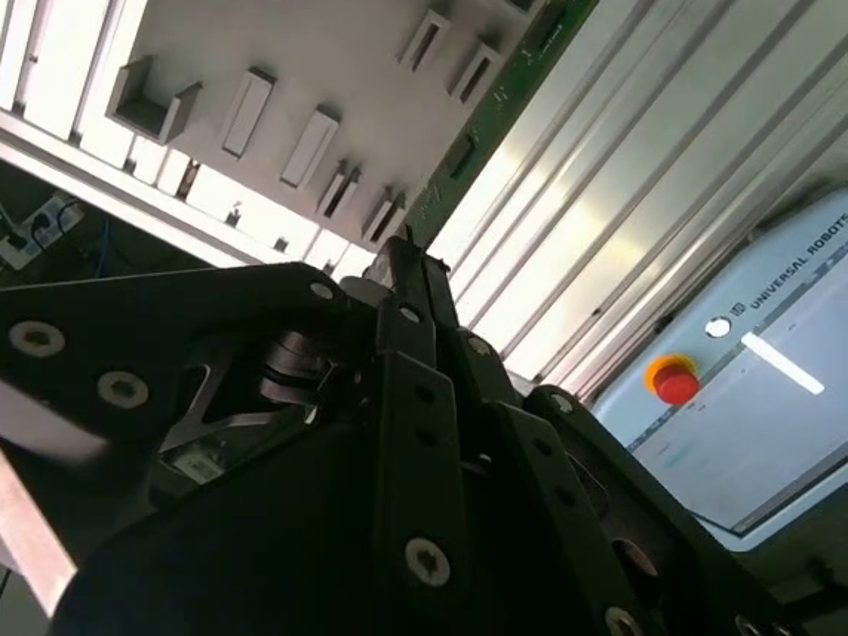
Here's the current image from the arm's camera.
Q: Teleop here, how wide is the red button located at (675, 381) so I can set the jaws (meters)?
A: Approximately 0.031 meters.
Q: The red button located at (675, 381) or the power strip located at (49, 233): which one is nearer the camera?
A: The red button.
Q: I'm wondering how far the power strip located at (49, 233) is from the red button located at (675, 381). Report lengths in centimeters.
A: 132.4 centimeters
